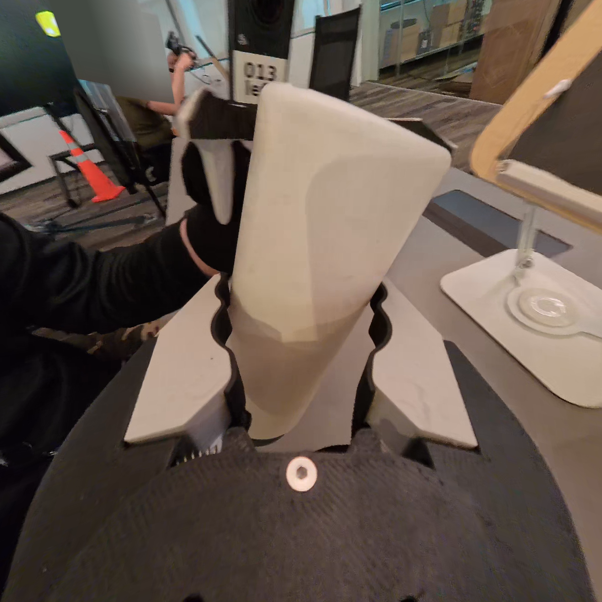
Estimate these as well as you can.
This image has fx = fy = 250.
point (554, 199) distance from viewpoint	23.7 cm
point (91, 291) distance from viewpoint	34.9 cm
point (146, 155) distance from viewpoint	188.9 cm
